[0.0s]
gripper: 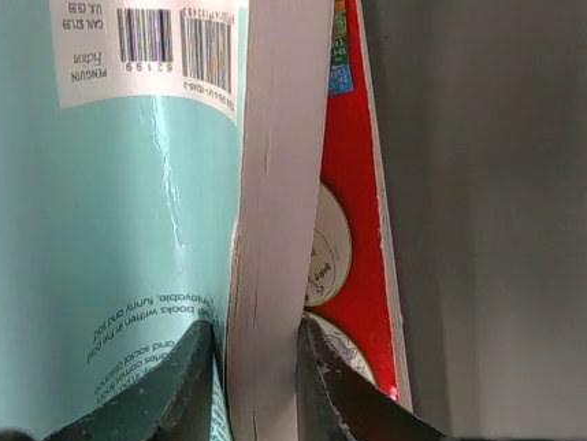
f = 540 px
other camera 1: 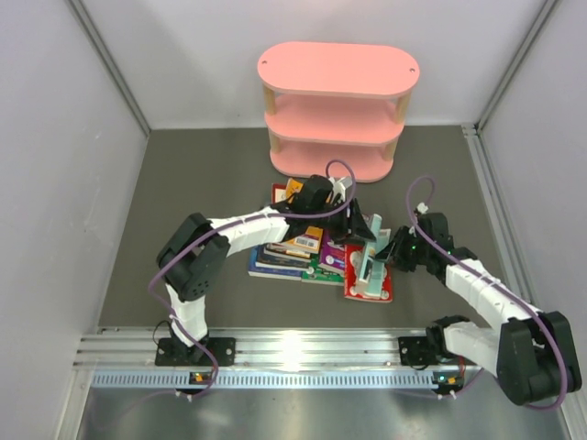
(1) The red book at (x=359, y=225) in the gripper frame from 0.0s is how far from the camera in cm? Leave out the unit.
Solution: 15.5
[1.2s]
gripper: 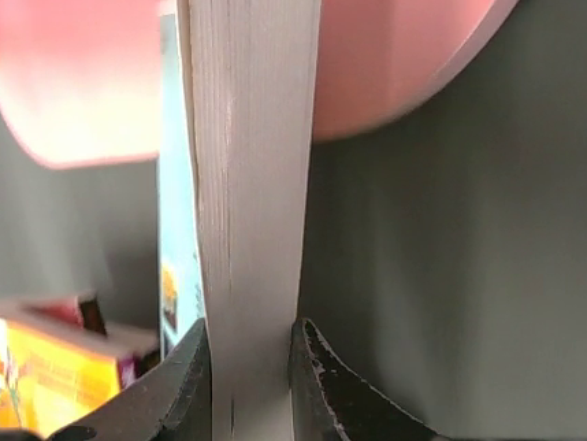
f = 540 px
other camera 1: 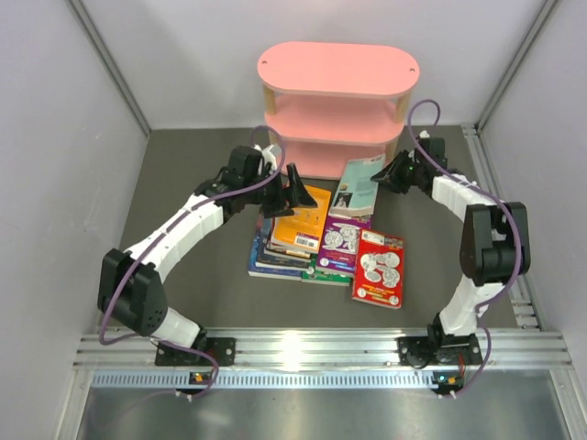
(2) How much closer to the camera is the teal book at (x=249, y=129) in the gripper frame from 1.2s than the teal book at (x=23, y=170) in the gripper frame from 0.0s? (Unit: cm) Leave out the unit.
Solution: 2.5
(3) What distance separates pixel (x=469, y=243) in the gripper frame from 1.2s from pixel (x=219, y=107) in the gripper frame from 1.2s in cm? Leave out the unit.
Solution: 11.6
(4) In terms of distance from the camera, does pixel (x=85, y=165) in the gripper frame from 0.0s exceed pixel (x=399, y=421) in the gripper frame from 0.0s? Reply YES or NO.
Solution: YES.
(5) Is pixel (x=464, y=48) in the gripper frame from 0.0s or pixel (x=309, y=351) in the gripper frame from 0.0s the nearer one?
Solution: pixel (x=309, y=351) in the gripper frame from 0.0s
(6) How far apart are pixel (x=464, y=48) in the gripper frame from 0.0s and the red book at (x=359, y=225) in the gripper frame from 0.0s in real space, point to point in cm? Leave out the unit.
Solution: 5.3
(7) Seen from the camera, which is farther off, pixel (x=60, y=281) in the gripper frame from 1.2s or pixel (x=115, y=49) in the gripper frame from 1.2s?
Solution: pixel (x=60, y=281) in the gripper frame from 1.2s
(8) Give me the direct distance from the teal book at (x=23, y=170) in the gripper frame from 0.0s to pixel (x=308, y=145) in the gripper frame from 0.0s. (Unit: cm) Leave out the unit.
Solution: 8.1
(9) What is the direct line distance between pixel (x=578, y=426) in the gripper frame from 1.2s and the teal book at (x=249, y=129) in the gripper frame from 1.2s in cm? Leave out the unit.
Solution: 15.3
